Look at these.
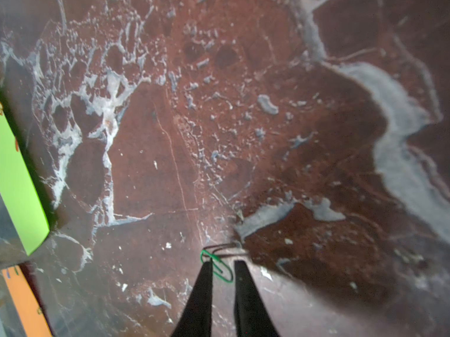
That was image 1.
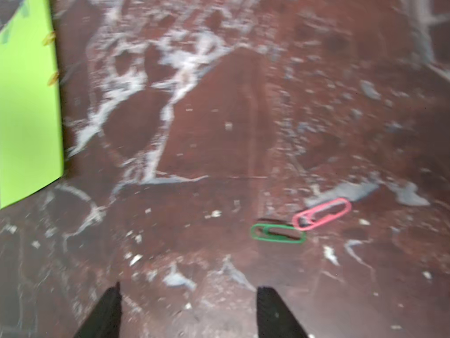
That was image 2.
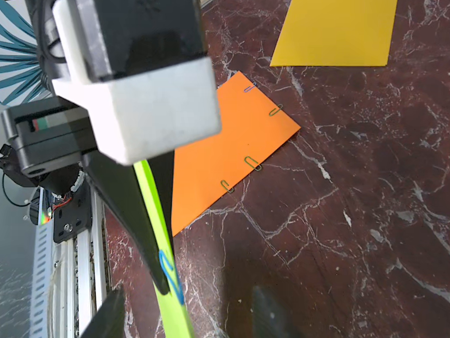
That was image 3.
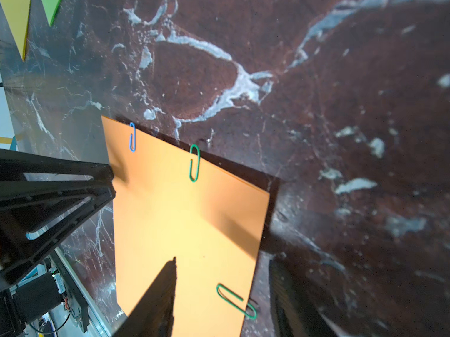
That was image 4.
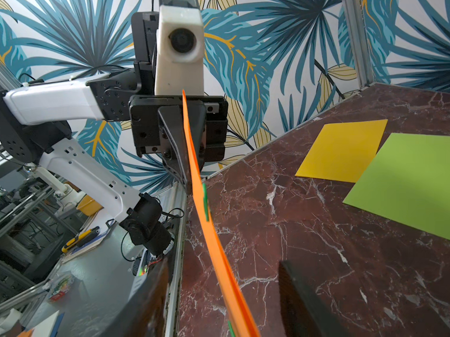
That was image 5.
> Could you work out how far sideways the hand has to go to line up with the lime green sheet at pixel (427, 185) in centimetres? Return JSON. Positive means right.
{"right_cm": 33.4}
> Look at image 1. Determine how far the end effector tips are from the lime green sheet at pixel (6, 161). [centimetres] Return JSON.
{"value_cm": 31.1}
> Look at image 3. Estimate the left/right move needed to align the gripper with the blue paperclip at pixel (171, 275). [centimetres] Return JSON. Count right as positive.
{"right_cm": -0.9}
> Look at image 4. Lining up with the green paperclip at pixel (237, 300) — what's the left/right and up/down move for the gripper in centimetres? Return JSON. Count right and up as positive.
{"right_cm": 0.8, "up_cm": -3.4}
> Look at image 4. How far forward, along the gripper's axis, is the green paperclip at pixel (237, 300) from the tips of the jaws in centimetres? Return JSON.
{"value_cm": 0.7}
